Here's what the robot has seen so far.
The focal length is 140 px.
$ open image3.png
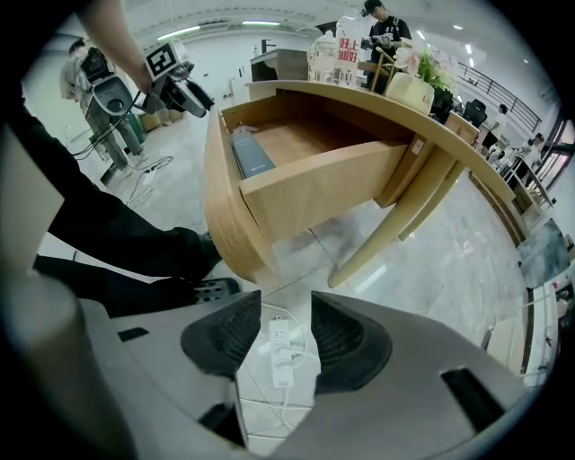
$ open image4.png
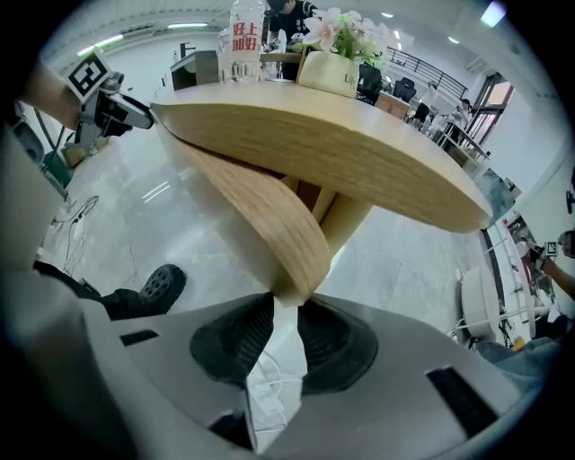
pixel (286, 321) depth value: 36.9 cm.
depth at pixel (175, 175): 66.9 cm.
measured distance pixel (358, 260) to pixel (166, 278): 67.9 cm.
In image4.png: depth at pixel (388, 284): 45.7 cm.
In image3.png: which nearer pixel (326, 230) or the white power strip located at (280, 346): The white power strip located at (280, 346).
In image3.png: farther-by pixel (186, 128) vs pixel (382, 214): 85.6 cm.
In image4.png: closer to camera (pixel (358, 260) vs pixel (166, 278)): Pixel (166, 278).
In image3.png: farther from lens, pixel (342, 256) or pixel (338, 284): Pixel (342, 256).
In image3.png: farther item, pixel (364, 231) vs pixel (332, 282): Pixel (364, 231).
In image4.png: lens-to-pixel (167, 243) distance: 44.2 cm.
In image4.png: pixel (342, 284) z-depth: 44.7 cm.
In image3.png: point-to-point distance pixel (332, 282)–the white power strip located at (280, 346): 23.8 cm.
